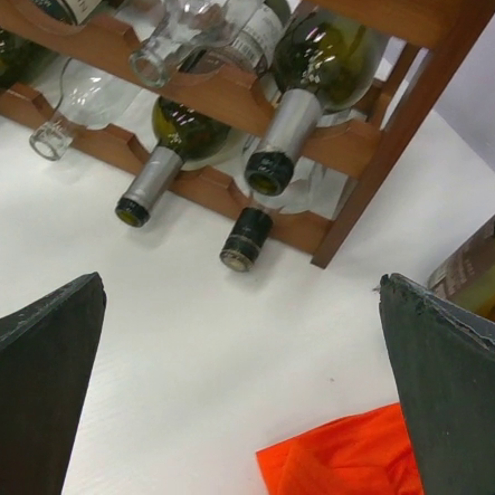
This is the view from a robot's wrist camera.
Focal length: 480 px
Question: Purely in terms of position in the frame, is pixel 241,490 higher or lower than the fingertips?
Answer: lower

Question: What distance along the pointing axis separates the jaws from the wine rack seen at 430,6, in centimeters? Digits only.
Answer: 15.1

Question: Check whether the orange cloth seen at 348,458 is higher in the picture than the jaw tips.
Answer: no

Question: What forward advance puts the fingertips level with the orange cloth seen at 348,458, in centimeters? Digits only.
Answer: 0.8

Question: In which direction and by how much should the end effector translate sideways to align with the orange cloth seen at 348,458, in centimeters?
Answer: 7.5 right

